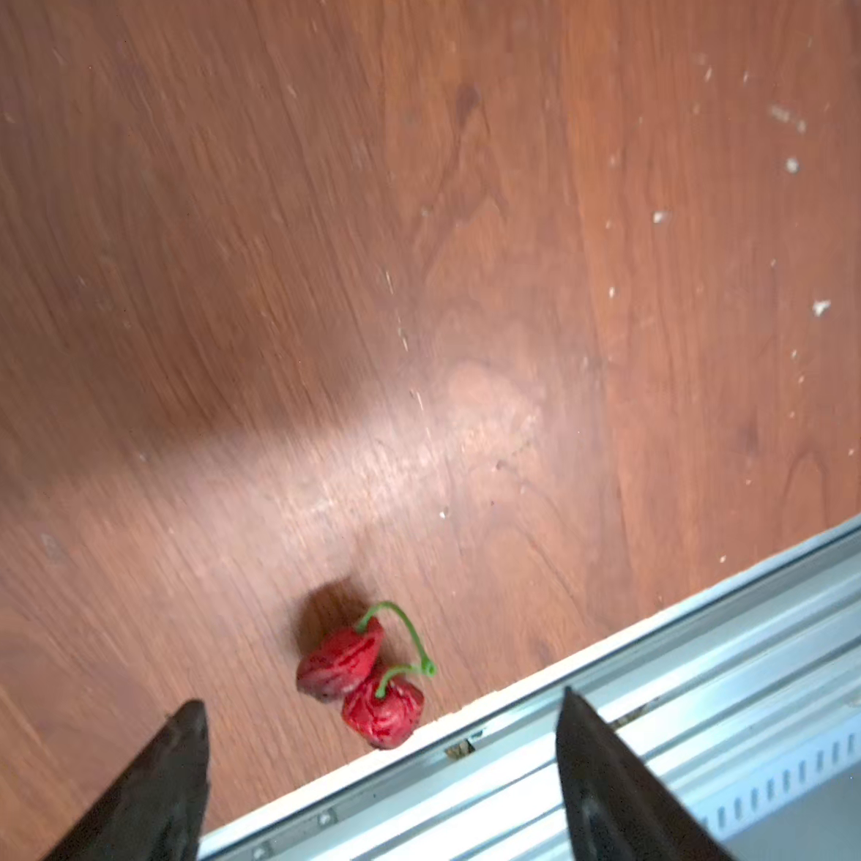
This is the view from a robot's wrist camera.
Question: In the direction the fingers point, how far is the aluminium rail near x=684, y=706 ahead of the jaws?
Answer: 10.3 cm

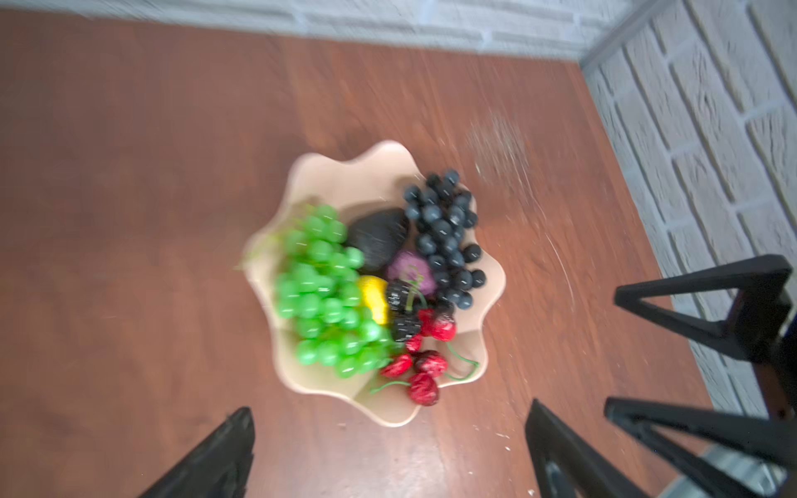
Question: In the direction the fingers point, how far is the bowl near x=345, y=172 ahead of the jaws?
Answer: 23.5 cm

